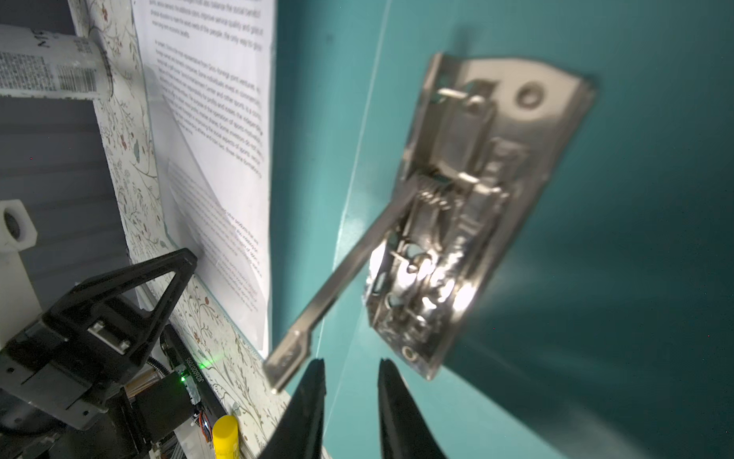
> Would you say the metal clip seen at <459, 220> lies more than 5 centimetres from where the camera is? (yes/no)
Yes
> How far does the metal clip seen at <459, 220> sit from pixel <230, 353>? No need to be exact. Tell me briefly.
~26 centimetres
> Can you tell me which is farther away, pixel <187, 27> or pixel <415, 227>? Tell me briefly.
It would be pixel <187, 27>.
